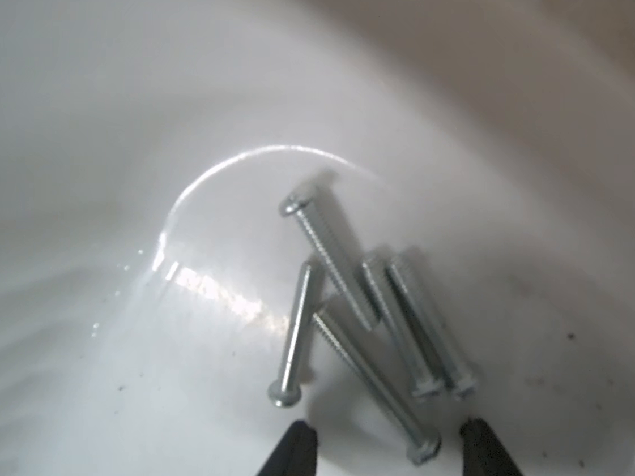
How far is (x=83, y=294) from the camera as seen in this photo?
0.097 m

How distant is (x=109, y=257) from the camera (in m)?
0.094

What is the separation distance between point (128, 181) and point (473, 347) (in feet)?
0.278

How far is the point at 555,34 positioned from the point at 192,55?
0.072m

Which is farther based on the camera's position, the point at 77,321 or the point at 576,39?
the point at 77,321

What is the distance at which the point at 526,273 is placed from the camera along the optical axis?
81 millimetres

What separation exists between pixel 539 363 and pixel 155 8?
10.8 cm

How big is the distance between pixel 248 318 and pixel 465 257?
0.052 metres

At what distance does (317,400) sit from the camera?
0.096 metres

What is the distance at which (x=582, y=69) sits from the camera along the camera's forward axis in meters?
0.070

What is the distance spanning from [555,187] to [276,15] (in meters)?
0.066

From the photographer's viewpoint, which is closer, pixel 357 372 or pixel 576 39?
pixel 576 39

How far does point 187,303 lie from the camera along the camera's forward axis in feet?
0.311

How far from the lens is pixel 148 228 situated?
0.298 ft

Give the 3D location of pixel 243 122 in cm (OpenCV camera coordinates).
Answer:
(-1.5, -2.3, 8.2)

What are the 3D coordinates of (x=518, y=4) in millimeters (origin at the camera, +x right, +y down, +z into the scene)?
(40, -43, 69)

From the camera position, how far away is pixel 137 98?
82mm

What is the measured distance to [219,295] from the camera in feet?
0.306

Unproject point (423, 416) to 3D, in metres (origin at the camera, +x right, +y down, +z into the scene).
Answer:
(0.027, 0.041, 0.093)

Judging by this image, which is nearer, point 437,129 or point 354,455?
point 437,129
